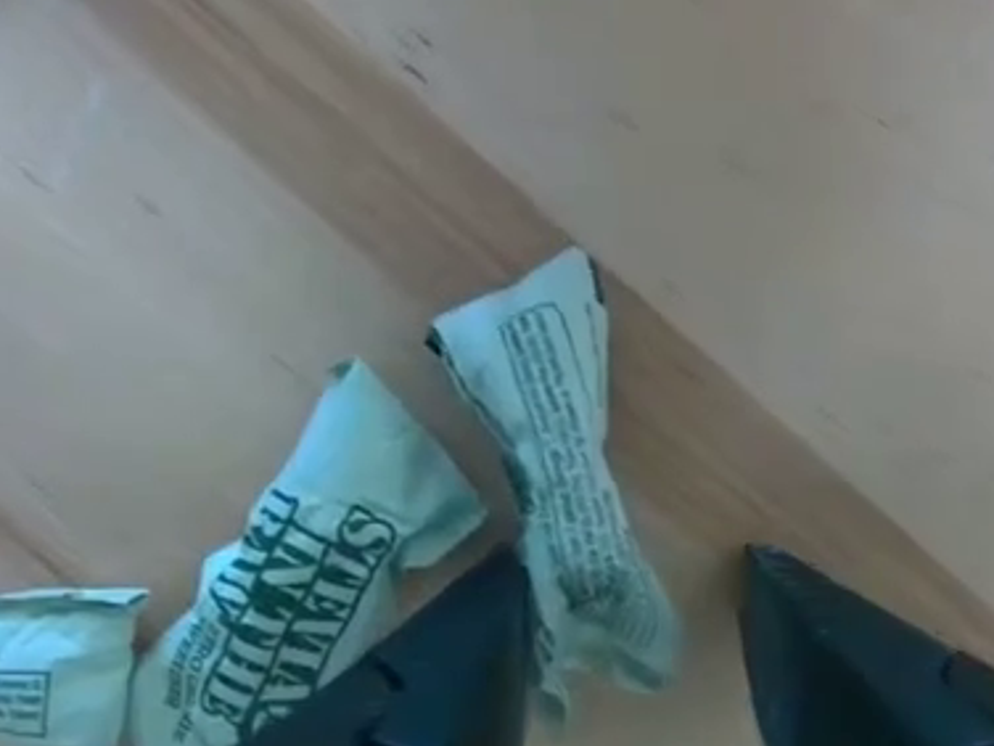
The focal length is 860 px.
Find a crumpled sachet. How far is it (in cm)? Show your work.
Position in the image: (556, 477)
Endpoints: (506, 287), (632, 688)
Size in the image = sqrt((632 - 506)^2 + (688 - 287)^2) = 420 px
Real size: about 5.1 cm
Distance = focal length * real size / size in the image = 860 * 5.1 / 420 = 10.4 cm
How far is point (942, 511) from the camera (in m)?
0.108
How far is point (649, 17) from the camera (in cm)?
10.5
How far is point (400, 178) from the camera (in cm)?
10.7
